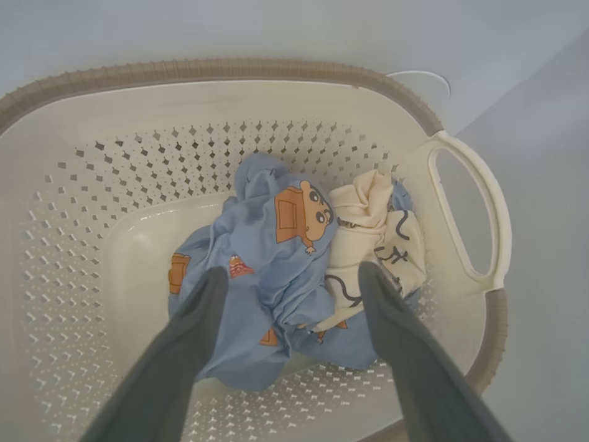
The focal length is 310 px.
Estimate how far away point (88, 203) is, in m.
0.228
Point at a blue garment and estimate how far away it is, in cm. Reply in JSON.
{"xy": [267, 237], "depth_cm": 21.3}
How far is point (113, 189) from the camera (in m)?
0.243
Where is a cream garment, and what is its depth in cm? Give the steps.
Position in the image: (378, 232)
Endpoints: (330, 249), (424, 260)
Size in pixels = √((424 − 330)² + (260 − 249)²) = 95 px
Actual size ≈ 7.3 cm
Distance from the camera = focal length × actual size ÷ size in pixels = 310 × 7.3 ÷ 95 = 23.8 cm
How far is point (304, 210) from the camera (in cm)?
21.7
